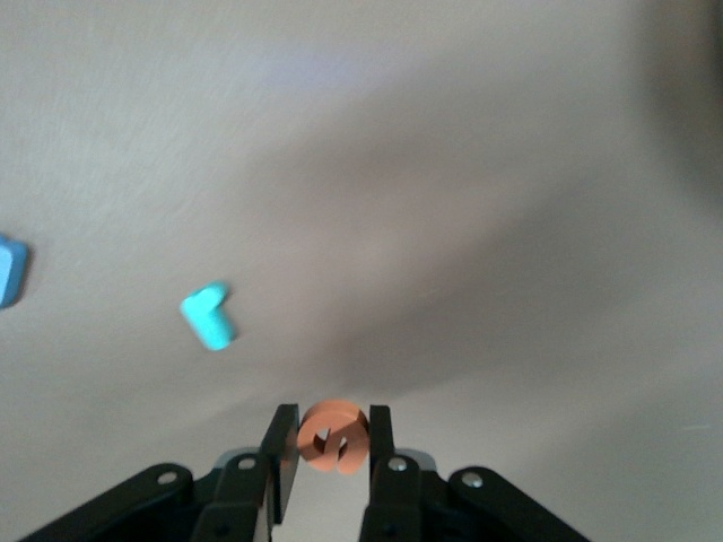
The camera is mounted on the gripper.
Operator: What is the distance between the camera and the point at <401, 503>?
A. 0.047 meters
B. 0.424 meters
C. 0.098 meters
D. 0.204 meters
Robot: C
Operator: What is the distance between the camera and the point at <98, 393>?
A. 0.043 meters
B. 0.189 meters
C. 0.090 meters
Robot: B
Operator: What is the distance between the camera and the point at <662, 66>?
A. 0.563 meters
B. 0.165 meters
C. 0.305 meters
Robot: B
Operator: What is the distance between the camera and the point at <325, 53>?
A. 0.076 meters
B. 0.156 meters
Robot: B
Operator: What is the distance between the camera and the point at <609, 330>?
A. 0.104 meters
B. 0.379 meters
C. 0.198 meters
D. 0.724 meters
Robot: C
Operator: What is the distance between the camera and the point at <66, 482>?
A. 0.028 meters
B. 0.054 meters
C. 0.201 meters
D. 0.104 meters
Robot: C
